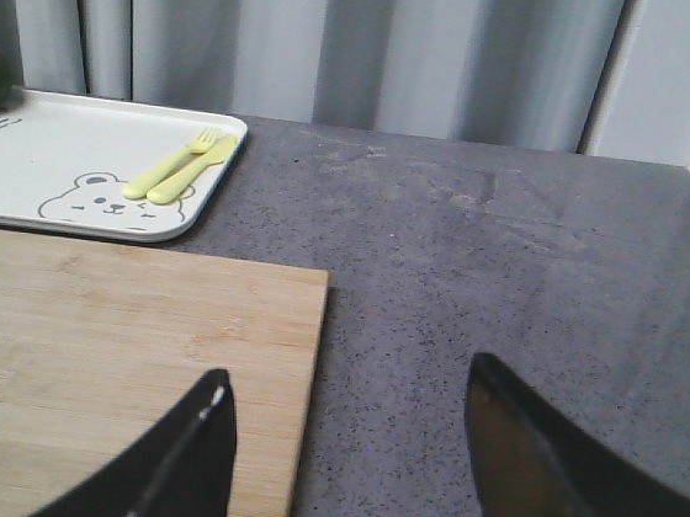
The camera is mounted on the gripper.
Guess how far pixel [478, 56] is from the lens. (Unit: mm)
I'd say 710 millimeters.

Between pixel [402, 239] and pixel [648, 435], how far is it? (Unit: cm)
23.7 centimeters or so.

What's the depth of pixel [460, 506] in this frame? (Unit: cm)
Looks like 30.4 centimeters.

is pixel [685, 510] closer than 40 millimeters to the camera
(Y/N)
N

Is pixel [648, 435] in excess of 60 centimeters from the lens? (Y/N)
N

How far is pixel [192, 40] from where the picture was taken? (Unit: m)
I'd estimate 0.733 meters.

